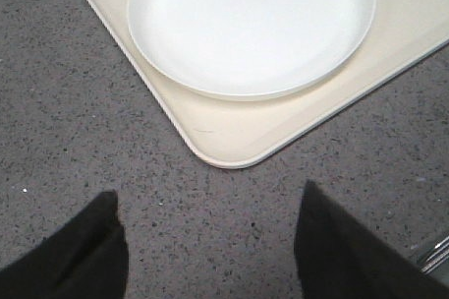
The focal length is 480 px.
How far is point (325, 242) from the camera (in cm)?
10.2
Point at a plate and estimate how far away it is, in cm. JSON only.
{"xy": [250, 5], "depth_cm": 37.7}
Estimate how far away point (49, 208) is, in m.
0.307
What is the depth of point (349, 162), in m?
0.301
